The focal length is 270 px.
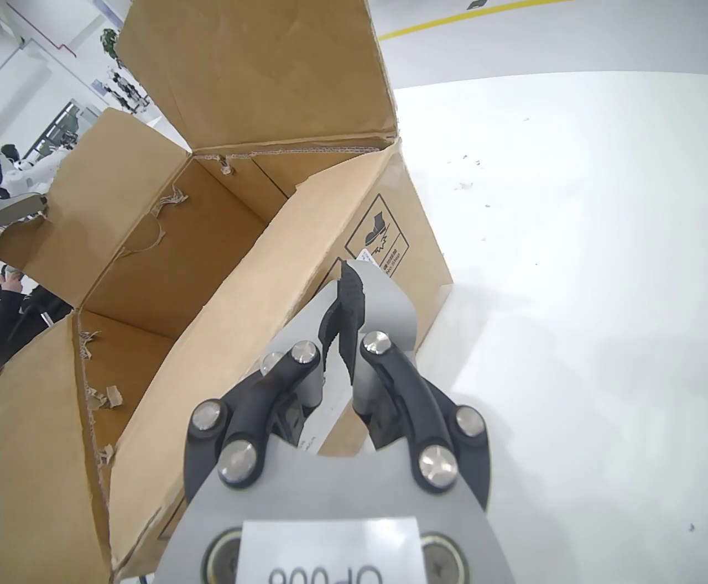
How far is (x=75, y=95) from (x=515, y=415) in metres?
8.183

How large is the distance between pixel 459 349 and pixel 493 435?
6.6 cm

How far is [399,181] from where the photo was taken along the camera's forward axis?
0.148 meters

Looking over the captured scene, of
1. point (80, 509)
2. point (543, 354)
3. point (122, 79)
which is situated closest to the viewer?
point (80, 509)

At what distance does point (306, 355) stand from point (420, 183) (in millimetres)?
302

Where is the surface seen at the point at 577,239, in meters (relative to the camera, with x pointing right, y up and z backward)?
(0.197, 0.034, -0.209)

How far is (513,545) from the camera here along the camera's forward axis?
15.0 centimetres

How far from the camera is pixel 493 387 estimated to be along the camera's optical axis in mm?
196

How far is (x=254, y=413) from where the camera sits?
2.56 inches

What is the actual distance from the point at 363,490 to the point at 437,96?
0.483 metres

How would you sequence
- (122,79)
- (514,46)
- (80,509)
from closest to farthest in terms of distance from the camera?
(80,509)
(514,46)
(122,79)

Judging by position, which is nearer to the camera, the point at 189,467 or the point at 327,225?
the point at 189,467

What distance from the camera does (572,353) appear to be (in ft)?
0.589

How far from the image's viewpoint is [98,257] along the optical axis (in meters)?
0.288

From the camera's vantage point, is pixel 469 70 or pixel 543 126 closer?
pixel 543 126

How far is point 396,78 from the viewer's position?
5.403 ft

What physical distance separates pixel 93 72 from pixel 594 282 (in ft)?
26.326

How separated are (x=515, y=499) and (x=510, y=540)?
0.080 ft

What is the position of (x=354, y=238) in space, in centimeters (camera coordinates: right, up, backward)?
(0.5, 2.1, -13.2)

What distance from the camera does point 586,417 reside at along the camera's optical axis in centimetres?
16.0

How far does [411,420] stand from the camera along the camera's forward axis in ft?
0.213

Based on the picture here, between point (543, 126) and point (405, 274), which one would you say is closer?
point (405, 274)

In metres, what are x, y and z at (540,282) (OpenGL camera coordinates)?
(0.163, -0.002, -0.210)
